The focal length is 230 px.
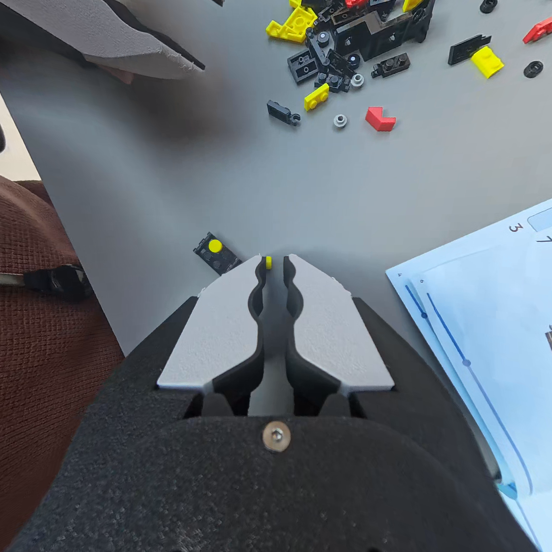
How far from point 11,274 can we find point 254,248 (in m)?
0.16

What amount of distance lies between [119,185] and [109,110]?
0.188ft

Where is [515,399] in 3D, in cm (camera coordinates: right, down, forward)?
(11.0, 5.7, 10.6)

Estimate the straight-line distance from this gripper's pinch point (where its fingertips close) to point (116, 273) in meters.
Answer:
0.11

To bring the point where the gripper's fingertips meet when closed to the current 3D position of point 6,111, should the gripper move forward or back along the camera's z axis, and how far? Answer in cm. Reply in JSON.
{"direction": "forward", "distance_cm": 69.3}

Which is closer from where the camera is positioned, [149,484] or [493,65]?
[149,484]

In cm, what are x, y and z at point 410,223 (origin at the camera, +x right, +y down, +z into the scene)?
(8.0, -3.1, 13.9)

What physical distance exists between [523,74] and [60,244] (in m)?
0.34

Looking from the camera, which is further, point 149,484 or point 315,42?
point 315,42

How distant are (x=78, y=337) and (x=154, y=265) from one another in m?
0.09

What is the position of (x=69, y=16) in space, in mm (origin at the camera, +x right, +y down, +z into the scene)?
(-91, -115, 102)

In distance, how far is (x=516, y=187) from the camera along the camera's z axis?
0.13 meters

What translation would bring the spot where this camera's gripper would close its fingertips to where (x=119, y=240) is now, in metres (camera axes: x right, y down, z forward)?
(-0.108, -0.014, 0.018)

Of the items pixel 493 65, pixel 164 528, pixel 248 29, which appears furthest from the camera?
pixel 248 29

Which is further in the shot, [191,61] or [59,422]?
[59,422]

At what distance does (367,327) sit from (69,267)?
22.1cm

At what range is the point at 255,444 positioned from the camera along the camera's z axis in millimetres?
48

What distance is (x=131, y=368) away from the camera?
67mm

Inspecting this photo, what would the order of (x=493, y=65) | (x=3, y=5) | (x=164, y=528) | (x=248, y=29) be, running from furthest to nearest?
(x=248, y=29) > (x=493, y=65) > (x=3, y=5) > (x=164, y=528)

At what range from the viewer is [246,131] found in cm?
15.5

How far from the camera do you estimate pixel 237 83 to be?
0.518 feet

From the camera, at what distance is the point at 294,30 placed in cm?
14.8

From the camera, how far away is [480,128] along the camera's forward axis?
0.14 meters

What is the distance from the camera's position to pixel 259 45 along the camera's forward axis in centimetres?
15.7

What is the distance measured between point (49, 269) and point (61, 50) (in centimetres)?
13.8

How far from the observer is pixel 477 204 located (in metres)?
0.13

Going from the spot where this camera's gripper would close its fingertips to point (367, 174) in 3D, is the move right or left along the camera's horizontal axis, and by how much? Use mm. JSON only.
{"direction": "right", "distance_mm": 57}
